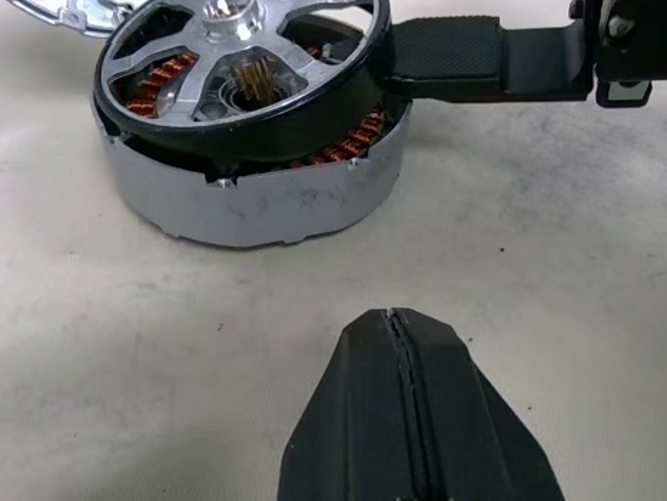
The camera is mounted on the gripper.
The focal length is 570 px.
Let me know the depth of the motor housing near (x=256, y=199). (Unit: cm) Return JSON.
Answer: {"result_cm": 14.2}
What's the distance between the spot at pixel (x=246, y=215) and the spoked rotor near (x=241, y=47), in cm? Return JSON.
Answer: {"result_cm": 4.5}
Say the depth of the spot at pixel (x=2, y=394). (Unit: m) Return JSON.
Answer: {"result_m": 0.125}
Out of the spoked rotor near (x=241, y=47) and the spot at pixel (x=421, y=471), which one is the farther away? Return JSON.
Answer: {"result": "spoked rotor near (x=241, y=47)"}
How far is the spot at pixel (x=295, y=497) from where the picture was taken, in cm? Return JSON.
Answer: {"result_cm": 6.4}
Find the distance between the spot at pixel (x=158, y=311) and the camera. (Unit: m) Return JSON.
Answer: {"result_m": 0.142}
